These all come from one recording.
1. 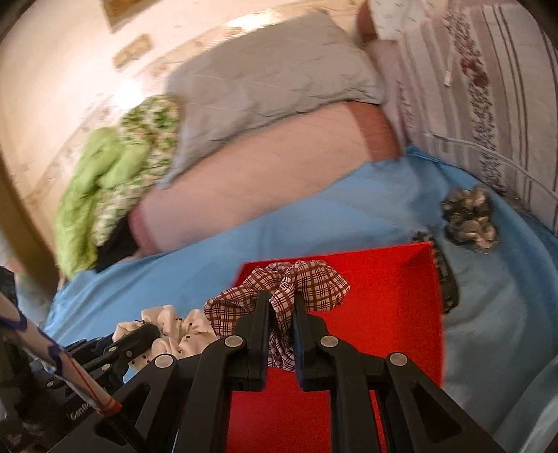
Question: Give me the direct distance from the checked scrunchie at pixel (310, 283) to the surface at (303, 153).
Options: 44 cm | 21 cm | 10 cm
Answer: 44 cm

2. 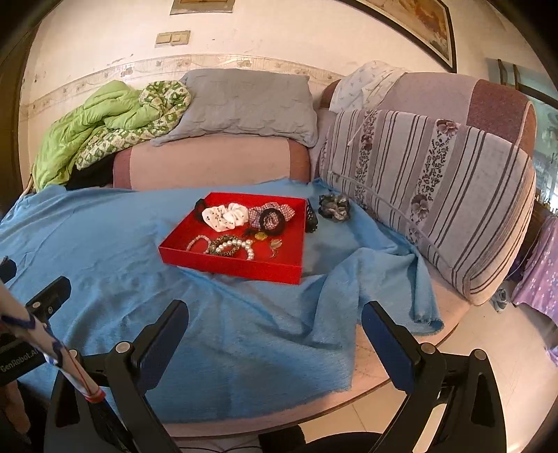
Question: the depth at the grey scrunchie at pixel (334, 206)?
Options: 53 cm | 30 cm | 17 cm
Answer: 53 cm

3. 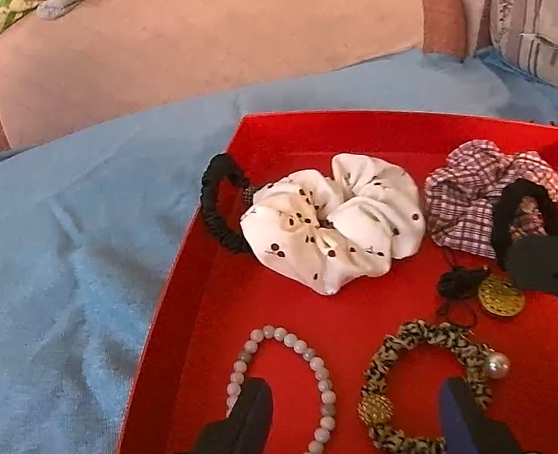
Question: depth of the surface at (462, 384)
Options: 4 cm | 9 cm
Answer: 9 cm

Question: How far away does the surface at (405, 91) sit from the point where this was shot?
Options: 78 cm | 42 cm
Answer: 42 cm

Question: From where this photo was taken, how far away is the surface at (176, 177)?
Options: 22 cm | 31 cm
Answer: 31 cm

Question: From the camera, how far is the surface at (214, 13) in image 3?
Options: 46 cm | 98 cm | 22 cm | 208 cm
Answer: 46 cm

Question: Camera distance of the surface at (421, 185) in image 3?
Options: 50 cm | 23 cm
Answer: 23 cm

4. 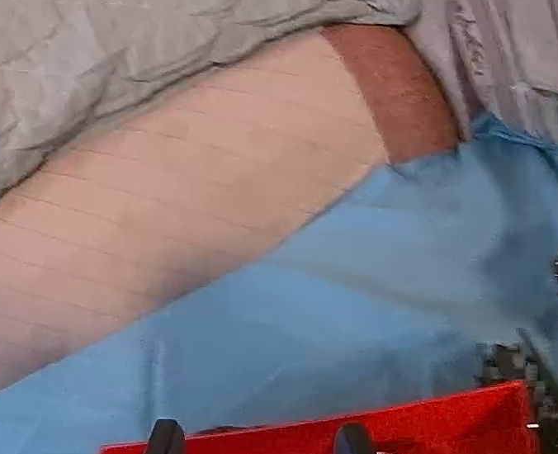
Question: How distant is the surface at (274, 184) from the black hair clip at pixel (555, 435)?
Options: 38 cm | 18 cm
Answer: 38 cm

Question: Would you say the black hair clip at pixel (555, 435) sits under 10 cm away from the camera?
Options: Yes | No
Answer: No

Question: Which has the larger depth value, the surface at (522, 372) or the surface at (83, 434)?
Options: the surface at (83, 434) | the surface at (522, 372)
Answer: the surface at (83, 434)

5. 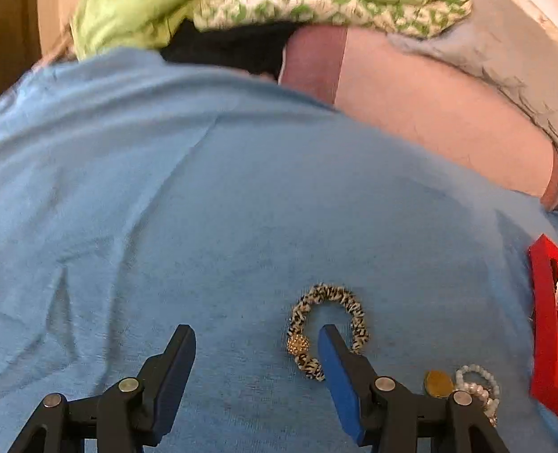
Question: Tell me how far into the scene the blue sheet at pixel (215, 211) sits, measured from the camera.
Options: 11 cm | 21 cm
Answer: 21 cm

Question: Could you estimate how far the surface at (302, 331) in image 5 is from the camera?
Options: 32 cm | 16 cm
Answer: 16 cm

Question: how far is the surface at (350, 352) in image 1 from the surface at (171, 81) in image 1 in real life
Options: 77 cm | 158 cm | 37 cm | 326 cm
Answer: 77 cm

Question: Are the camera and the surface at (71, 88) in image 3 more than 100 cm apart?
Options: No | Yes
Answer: No

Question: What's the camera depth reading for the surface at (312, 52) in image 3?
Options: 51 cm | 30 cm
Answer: 51 cm

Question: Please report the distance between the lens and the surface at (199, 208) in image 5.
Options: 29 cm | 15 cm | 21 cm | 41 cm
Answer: 21 cm

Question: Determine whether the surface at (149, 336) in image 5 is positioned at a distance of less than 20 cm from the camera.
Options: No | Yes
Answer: Yes

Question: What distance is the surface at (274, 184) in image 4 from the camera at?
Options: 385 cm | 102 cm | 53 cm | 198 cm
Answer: 53 cm

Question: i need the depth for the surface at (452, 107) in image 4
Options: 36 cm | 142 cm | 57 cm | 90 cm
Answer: 57 cm

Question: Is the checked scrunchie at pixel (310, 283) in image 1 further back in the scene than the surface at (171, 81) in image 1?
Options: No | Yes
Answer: No

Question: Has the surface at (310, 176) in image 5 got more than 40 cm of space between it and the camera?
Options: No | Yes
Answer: No

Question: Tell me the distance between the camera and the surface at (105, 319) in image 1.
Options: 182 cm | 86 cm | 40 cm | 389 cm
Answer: 40 cm

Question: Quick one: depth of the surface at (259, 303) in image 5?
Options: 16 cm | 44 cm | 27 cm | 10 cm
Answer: 16 cm

